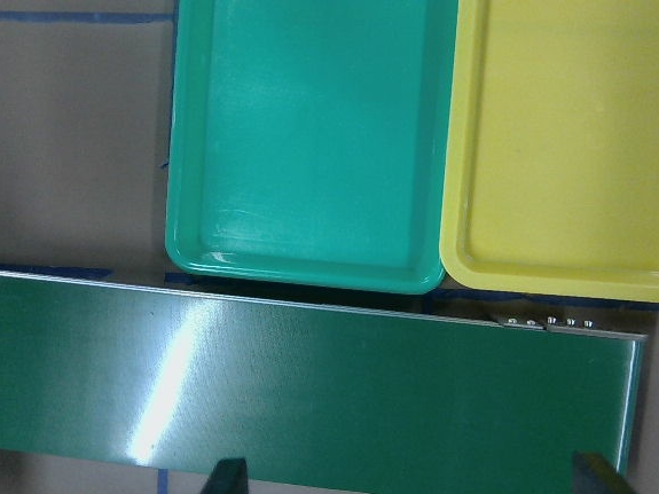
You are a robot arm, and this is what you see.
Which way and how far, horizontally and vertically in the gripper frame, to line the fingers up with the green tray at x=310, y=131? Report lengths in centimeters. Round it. Left by 6 centimeters and up by 15 centimeters.
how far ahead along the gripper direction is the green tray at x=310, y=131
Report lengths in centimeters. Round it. Approximately 34 centimeters.
